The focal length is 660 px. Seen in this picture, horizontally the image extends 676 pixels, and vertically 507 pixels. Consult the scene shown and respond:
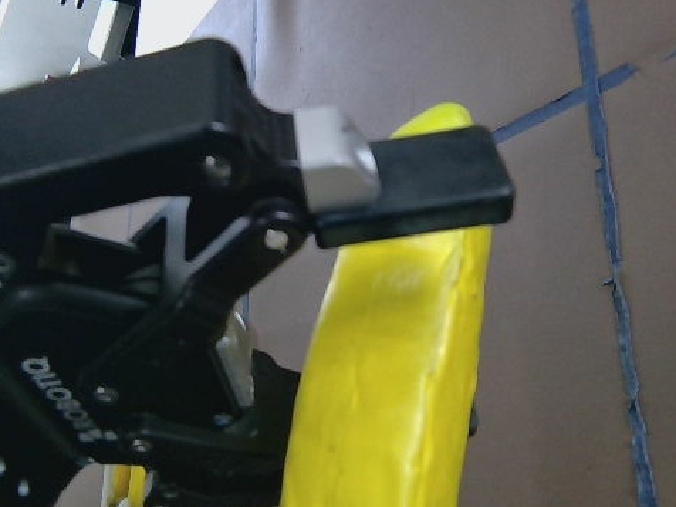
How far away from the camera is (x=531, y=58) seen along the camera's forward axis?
0.416 m

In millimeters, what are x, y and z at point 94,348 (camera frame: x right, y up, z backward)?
(-58, -23, -153)

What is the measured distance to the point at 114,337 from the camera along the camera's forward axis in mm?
151

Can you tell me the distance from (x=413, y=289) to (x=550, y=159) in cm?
27.3

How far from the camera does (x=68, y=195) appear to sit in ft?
0.411

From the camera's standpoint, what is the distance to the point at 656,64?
347mm

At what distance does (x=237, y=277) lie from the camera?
0.139 metres

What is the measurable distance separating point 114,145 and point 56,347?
2.33 inches

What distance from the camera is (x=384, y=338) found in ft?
0.472

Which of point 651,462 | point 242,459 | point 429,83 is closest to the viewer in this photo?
point 242,459

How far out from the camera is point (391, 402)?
13.5cm

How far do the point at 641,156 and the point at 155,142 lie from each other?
0.295 meters

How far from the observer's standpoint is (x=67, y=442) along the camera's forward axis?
0.578 ft

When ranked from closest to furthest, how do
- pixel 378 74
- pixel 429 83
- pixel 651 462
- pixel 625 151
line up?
pixel 651 462 < pixel 625 151 < pixel 429 83 < pixel 378 74

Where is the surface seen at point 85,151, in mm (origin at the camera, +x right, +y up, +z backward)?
(-47, 19, -121)

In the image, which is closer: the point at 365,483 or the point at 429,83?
the point at 365,483

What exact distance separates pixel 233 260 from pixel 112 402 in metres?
0.062

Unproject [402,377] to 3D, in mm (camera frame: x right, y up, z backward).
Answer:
(13, -26, -137)

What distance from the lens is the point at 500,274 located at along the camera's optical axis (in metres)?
0.404

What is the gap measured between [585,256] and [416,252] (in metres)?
0.237

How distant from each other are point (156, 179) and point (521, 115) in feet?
1.091

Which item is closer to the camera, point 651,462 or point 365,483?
point 365,483

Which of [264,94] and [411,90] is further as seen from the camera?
[264,94]
